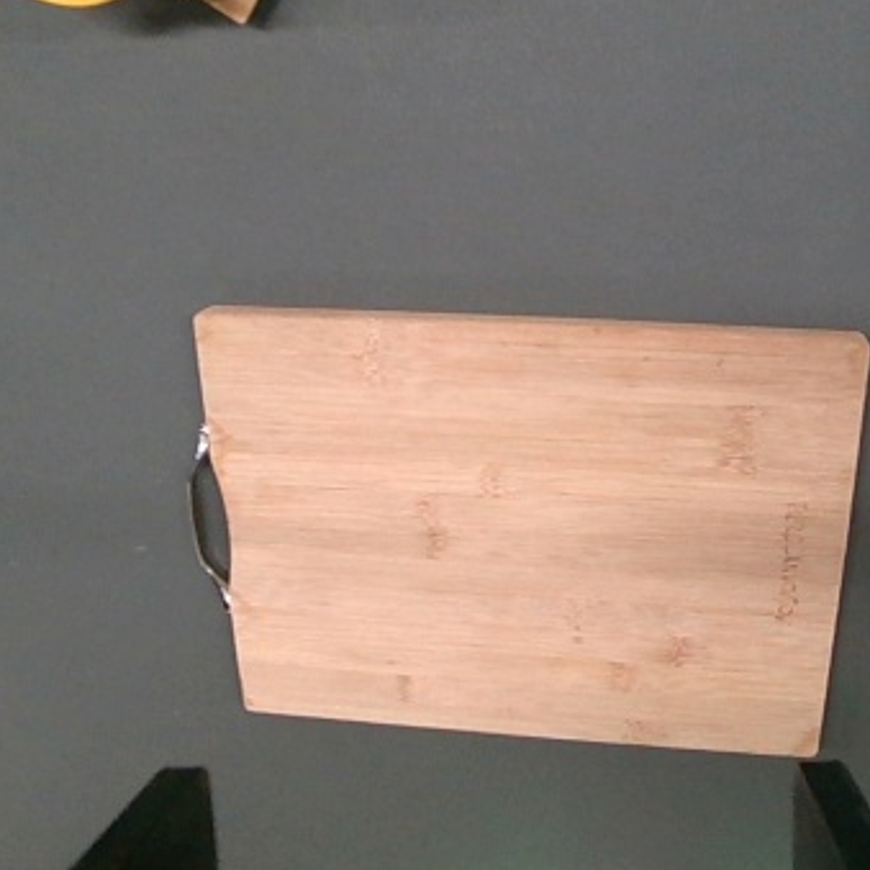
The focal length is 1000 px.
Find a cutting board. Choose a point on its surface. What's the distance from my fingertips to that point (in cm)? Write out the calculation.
Where the fingertips would meet: pixel (507, 828), depth ~ 16.4 cm
Cutting board: pixel (506, 524), depth ~ 51.6 cm
Forward = object depth - fingertip depth = 51.6 - 16.4 = 35.2 cm
Right of the fingertips ~ -2.2 cm
Down from the fingertips ~ -2.5 cm
Straight-line distance = sqrt(forward**2 + right**2 + down**2) = sqrt(35.2**2 + (-2.2)**2 + (-2.5)**2) = 35.4 cm
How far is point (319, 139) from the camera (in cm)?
46.9
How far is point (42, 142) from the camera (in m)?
0.483
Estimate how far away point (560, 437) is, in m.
0.495
